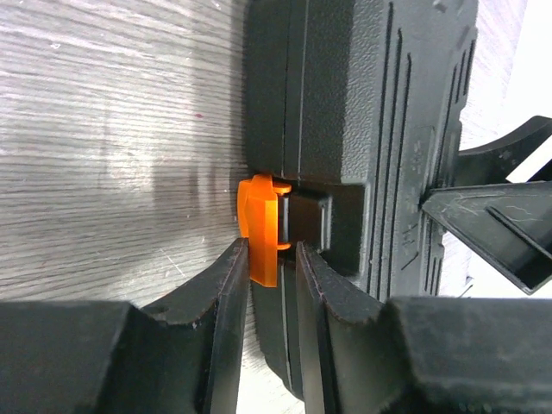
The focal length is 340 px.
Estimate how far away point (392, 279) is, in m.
0.169
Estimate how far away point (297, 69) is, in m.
0.133
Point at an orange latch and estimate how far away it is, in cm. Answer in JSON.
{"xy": [257, 193], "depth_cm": 14.0}
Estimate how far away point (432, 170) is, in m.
0.193
